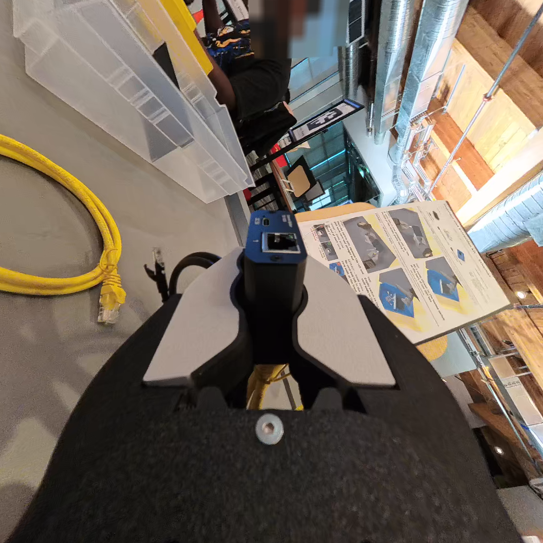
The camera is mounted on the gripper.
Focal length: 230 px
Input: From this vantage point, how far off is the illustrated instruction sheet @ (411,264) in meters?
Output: The camera's distance to the illustrated instruction sheet @ (411,264) comes out to 0.47 metres.
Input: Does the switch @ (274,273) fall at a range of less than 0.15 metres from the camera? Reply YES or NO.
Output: YES
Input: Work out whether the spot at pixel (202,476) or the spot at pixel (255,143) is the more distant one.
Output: Between the spot at pixel (202,476) and the spot at pixel (255,143), the greater distance from the camera belongs to the spot at pixel (255,143).
